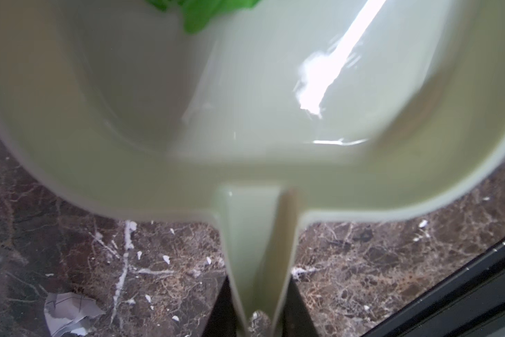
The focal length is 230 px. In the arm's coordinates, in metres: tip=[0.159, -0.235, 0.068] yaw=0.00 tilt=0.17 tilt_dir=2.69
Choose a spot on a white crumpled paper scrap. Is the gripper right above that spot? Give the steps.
White crumpled paper scrap: at (69, 315)
Where the gripper would land: (257, 287)
Offset right in the picture ≈ -0.169 m
Offset up in the picture ≈ -0.114 m
Picture right, in the arm's axes = (cos(yaw), sin(yaw)) = (cos(0.00), sin(0.00)) = (1.000, 0.000)
Picture up, in the arm's axes = (-sin(yaw), cos(yaw)) = (0.000, 1.000)
Move = offset right × picture right + offset up × picture up = -0.169 × (1.000, 0.000) + (-0.114) × (0.000, 1.000) = (-0.169, -0.114) m
Target = tip + move = (0.159, -0.235) + (-0.169, -0.114) = (-0.010, -0.349) m
Distance to move = √((-0.169)² + (-0.114)²) = 0.204 m
Lined up (within 0.02 m)? 0.204 ≥ 0.02, so no
